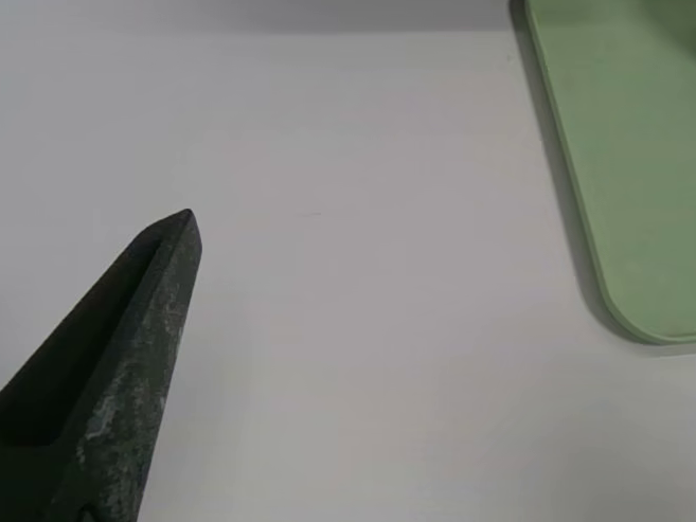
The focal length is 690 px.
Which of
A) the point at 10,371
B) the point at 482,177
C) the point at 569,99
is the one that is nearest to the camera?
the point at 10,371

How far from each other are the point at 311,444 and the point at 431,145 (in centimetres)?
18.2

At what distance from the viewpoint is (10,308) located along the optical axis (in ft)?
1.114

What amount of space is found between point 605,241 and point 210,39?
0.262 metres

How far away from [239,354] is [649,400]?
0.679 feet

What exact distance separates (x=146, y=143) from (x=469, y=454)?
238 millimetres

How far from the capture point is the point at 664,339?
0.339 m

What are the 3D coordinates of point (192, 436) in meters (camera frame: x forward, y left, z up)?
(0.318, 0.070, -0.080)

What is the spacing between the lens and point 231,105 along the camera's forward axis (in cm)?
39.9

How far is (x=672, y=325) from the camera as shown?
35.3 cm

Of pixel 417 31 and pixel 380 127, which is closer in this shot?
pixel 380 127

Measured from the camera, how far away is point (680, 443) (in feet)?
1.074

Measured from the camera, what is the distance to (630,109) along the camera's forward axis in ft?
1.362

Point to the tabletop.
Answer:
(363, 463)

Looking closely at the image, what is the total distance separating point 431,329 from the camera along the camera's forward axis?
13.64 inches

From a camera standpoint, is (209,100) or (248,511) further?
(209,100)

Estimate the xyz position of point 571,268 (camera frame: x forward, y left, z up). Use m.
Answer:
(0.367, -0.123, -0.004)

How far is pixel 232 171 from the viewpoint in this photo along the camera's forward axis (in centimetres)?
38.0
